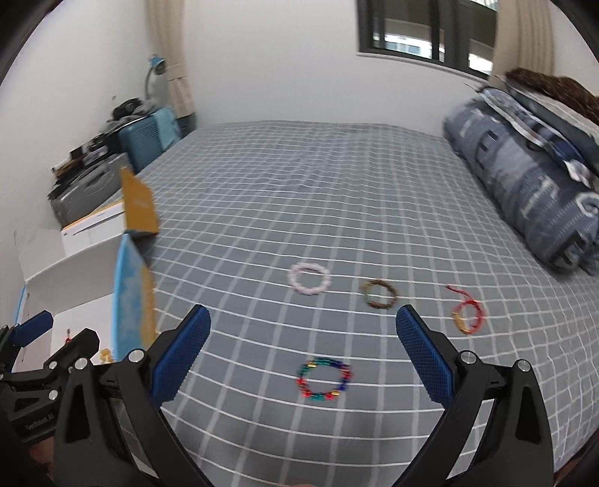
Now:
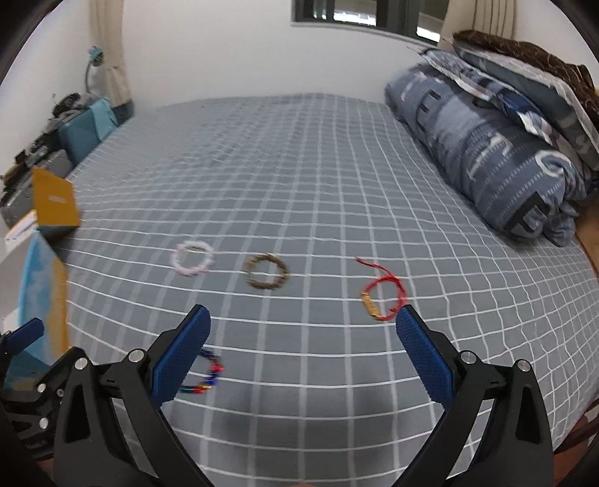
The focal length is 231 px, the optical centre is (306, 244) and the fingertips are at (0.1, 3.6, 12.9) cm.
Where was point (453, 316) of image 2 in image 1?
[513, 332]
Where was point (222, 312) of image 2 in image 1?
[348, 328]
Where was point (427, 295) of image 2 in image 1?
[497, 315]
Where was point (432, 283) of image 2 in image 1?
[500, 306]
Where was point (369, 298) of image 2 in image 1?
[458, 317]
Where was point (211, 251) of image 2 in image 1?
[327, 274]
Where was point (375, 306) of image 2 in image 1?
[462, 323]
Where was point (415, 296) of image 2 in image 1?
[488, 316]
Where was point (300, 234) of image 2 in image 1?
[400, 263]
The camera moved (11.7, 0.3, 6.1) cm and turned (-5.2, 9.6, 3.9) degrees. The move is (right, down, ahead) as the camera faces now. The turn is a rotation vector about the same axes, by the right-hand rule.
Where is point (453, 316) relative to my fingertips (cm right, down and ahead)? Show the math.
Same point in image 1: (513, 332)
Lens distortion: too large to triangulate
Depth: about 26.0 cm
Right of the camera: about 20.3 cm
Down from the camera: about 10.0 cm
From the fingertips = (right, down, depth) - fingertips = (20.3, 10.0, 26.0) - (0.1, 3.6, 12.9) = (20.2, 6.4, 13.1) cm
If I closed now, would that point be between the fingertips? no
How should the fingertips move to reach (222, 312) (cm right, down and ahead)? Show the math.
Same point in image 1: (348, 328)
Lens distortion: too large to triangulate
Depth: about 26.4 cm
Right of the camera: about -10.3 cm
Down from the camera: about 8.5 cm
From the fingertips = (right, down, depth) - fingertips = (-10.3, 8.5, 26.4) - (0.1, 3.6, 12.9) = (-10.4, 4.9, 13.5) cm
If I closed now, would that point be between the fingertips? no
